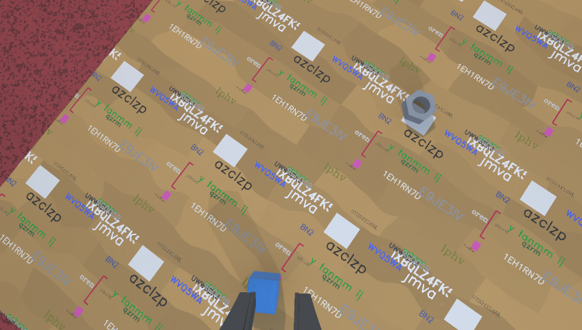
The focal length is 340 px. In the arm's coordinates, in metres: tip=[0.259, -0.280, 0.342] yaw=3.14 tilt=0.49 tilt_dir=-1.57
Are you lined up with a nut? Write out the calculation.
Nut: at (425, 102)
Going straight down, the gripper lands at: (292, 237)
Error right in the image ≈ 0.154 m
Error up in the image ≈ 0.158 m
Image right, in the arm's axes = (cos(yaw), sin(yaw)) = (cos(3.14), sin(3.14)) = (-1.000, 0.002)
Image up, in the arm's axes = (-sin(yaw), cos(yaw)) = (-0.002, -1.000)
Move = error right × image right + error up × image up = 0.154 × (-1.000, 0.002) + 0.158 × (-0.002, -1.000) = (-0.154, -0.158) m
New position = tip + move = (0.259, -0.280) + (-0.154, -0.158) = (0.105, -0.438) m
Distance to move = √((-0.154)² + (-0.158)²) = 0.221 m
Lined up (within 0.02 m)? 0.221 ≥ 0.02, so no
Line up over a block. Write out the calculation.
Block: at (265, 291)
Going straight down, the gripper lands at: (292, 237)
Error right in the image ≈ -0.026 m
Error up in the image ≈ -0.049 m
Image right, in the arm's axes = (cos(yaw), sin(yaw)) = (cos(3.14), sin(3.14)) = (-1.000, 0.002)
Image up, in the arm's axes = (-sin(yaw), cos(yaw)) = (-0.002, -1.000)
Move = error right × image right + error up × image up = -0.026 × (-1.000, 0.002) + (-0.049) × (-0.002, -1.000) = (0.026, 0.049) m
New position = tip + move = (0.259, -0.280) + (0.026, 0.049) = (0.285, -0.231) m
Distance to move = √(0.026² + 0.049²) = 0.055 m
Lined up already (within 0.02 m)? 0.055 ≥ 0.02, so no
